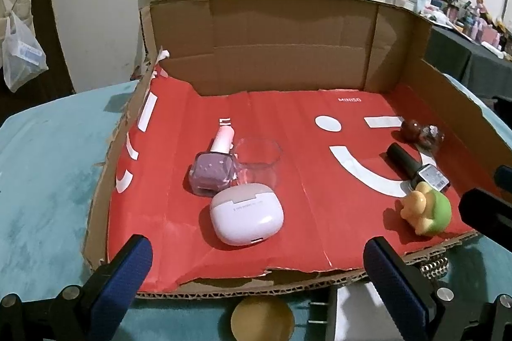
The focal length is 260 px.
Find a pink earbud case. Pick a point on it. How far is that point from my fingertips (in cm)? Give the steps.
Where the fingertips would meet: pixel (255, 231), depth ~ 13.1 cm
Pink earbud case: pixel (246, 215), depth ~ 17.2 cm
Ahead = object depth - fingertip depth = 17.2 - 13.1 = 4.1 cm
Right of the fingertips ~ -0.6 cm
Down from the fingertips ~ 0.0 cm
Distance = sqrt(ahead**2 + right**2 + down**2) = sqrt(4.1**2 + (-0.6)**2 + 0.0**2) = 4.1 cm
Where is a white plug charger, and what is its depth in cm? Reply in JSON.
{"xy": [363, 320], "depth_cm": 12.3}
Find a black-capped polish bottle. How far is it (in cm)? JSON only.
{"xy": [417, 167], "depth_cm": 21.7}
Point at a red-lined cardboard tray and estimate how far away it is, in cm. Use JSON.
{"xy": [300, 241], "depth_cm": 18.3}
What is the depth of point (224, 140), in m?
0.24
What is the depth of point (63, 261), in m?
0.16
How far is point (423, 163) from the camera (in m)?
0.25
